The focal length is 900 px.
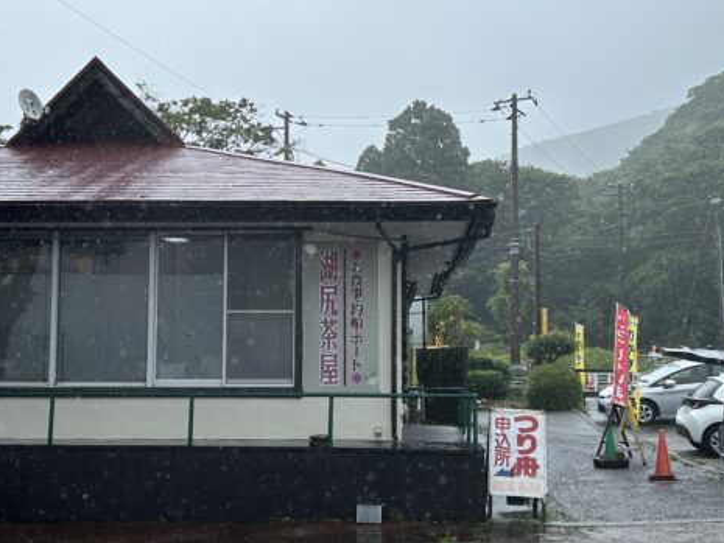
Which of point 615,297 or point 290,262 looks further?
point 615,297

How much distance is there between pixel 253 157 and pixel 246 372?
425 cm

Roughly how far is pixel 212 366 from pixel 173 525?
6.29 feet

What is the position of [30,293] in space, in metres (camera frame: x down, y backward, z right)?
(0.26, -10.48, -3.92)

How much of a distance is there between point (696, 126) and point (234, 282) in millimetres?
76498

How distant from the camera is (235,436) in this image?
10.1 meters

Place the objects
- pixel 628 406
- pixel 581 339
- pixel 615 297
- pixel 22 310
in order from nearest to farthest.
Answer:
pixel 22 310 < pixel 628 406 < pixel 581 339 < pixel 615 297

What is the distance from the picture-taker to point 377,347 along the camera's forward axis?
10.9 m

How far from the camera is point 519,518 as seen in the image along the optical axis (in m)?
9.71

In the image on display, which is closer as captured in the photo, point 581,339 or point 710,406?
point 710,406

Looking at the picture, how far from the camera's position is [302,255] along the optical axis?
10.6 m

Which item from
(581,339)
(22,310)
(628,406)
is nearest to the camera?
(22,310)

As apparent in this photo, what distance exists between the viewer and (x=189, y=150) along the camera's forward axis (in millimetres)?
13984

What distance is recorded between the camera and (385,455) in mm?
9302

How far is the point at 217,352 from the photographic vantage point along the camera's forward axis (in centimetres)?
1039

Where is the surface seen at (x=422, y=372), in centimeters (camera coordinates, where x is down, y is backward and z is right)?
(181, -1605, 108)

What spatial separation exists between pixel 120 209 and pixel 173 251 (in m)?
0.87

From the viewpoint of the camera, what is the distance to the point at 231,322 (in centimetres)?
1047

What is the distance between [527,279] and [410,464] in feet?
183

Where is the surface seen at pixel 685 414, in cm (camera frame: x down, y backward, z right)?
(264, -1664, 596)

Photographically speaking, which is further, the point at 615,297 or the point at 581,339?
the point at 615,297

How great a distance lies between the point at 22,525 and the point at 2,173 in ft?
15.4

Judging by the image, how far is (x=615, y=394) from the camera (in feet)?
49.0
